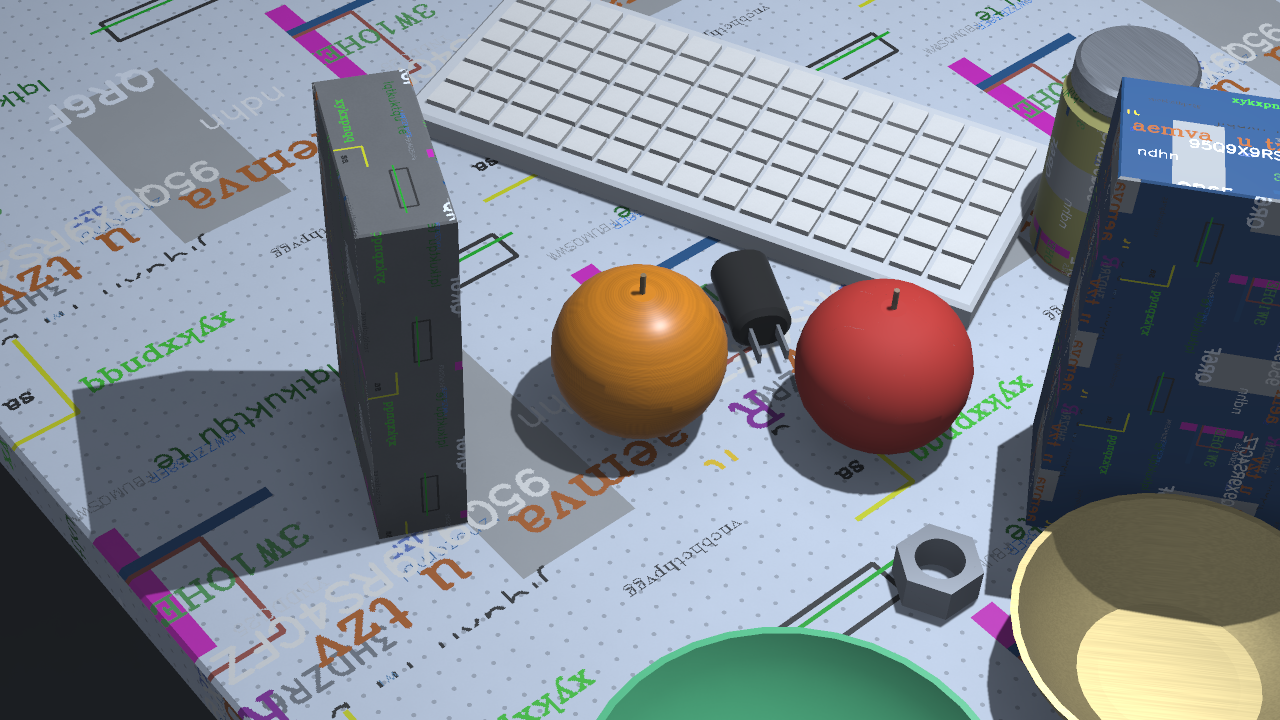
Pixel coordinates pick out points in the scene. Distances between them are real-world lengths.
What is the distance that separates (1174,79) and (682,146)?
0.784 ft

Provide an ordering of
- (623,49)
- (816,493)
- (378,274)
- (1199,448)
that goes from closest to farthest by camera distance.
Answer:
(378,274) → (1199,448) → (816,493) → (623,49)

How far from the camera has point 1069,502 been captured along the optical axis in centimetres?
87.1

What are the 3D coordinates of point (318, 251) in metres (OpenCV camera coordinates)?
(-0.151, -0.051, 0.987)

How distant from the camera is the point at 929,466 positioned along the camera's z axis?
35.74 inches

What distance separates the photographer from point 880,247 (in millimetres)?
979

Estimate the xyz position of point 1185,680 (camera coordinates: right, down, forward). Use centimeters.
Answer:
(21.6, 12.7, 82.9)

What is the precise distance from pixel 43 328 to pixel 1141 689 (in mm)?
503

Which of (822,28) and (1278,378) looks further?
(822,28)

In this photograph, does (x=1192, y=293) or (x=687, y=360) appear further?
(x=687, y=360)

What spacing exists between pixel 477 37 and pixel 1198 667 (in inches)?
19.27

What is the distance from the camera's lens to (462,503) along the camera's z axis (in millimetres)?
866

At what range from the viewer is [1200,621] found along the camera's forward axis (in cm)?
85.0

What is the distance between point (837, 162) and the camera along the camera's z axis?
1.020m

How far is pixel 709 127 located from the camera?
103.5 centimetres

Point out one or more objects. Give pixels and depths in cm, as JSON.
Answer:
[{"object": "plug", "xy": [751, 300], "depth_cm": 94.1}, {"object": "box", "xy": [394, 299], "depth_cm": 77.2}]

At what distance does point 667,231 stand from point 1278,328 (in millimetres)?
321

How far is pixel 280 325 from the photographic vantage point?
95.2 centimetres
